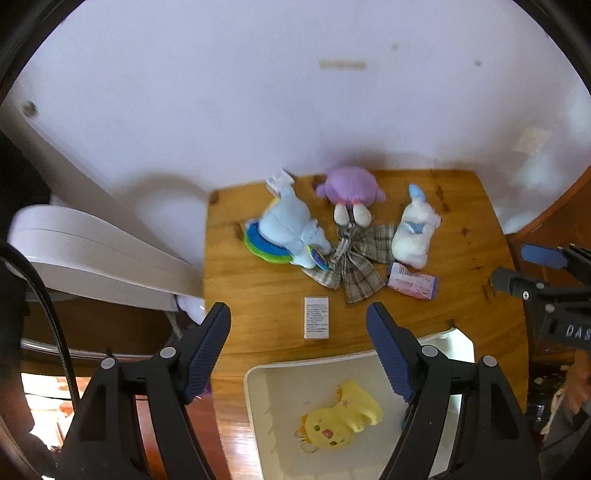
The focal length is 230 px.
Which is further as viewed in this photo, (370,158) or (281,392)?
(370,158)

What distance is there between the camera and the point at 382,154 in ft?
1.240

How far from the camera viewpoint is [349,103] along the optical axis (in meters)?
0.288

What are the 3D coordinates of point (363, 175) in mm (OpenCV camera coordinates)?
(115, -114, 348)

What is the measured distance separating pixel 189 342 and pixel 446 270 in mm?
385

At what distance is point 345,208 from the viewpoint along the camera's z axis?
1.122 feet

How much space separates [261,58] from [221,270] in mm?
315

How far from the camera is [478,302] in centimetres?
29.8

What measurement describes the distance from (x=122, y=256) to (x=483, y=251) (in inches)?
24.47

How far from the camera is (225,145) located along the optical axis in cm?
34.1

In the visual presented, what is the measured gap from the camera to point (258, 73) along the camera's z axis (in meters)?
0.238

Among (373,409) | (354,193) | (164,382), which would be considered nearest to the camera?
(164,382)

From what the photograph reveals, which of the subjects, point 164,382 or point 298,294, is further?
point 298,294

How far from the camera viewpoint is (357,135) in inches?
13.54

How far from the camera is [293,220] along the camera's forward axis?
333 millimetres

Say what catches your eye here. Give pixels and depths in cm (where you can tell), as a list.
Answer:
- yellow plush (342, 415): 25.1 cm
- white bin (258, 406)
- plaid bow (354, 266): 33.1 cm

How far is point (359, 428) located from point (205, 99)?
0.518 meters

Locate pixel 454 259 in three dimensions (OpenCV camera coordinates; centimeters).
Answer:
(28.4, 2.4, 32.6)
